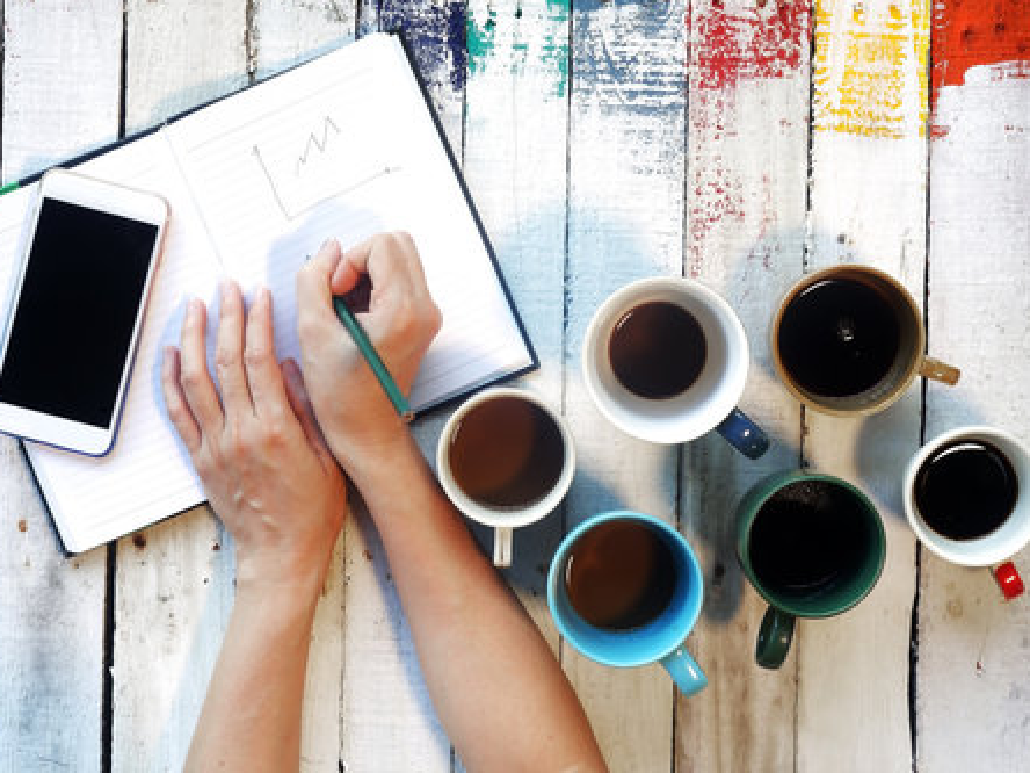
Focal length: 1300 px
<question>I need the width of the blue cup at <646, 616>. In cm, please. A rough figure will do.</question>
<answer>It's about 8 cm across.</answer>
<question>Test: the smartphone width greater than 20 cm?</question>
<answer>nope</answer>
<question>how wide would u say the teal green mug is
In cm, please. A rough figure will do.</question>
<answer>Approximately 8 cm.</answer>
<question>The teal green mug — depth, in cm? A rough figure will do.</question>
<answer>Its depth is about 74 cm.</answer>
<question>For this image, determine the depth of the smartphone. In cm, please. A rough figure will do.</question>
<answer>Looks like 75 cm.</answer>
